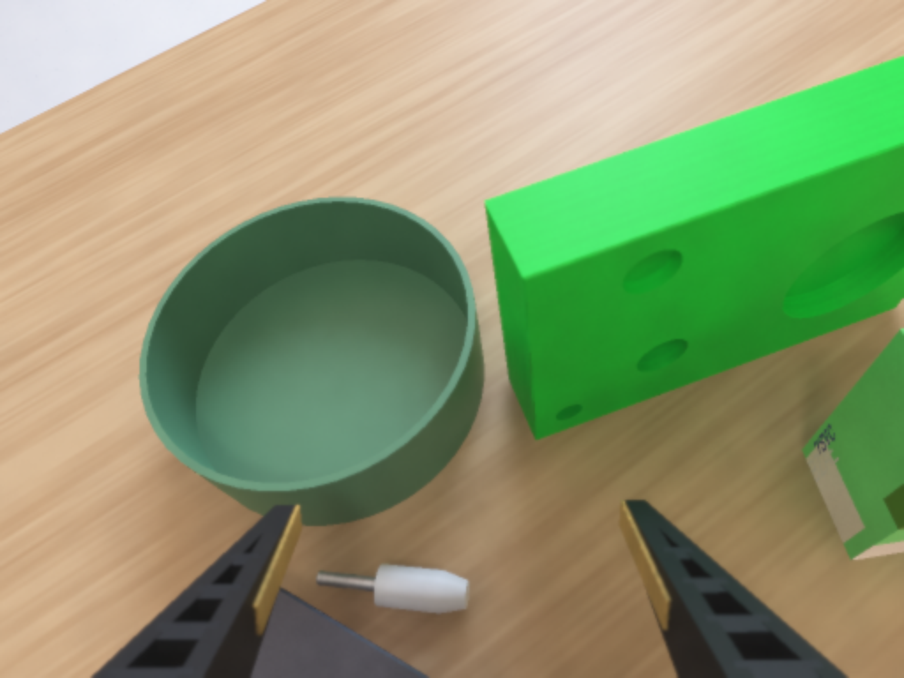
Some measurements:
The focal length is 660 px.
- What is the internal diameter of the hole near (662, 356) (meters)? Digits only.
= 0.015
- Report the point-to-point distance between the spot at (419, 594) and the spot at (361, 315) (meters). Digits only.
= 0.098
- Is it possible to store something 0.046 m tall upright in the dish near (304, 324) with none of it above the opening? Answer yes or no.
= No.
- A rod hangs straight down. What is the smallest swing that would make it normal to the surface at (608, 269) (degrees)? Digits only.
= 90
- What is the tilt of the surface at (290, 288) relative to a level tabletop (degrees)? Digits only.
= 1
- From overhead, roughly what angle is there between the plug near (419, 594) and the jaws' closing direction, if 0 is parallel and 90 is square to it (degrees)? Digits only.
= 8
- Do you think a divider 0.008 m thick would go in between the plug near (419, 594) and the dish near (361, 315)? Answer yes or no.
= Yes.
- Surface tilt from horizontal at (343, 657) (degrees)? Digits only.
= 0
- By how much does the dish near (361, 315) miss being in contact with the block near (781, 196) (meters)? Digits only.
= 0.007
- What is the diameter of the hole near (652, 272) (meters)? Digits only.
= 0.014
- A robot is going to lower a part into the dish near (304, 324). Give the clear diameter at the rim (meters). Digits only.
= 0.097
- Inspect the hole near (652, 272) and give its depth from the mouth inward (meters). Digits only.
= 0.004
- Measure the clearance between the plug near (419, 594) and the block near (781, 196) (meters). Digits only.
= 0.046
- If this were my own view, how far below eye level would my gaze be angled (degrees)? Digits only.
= 57
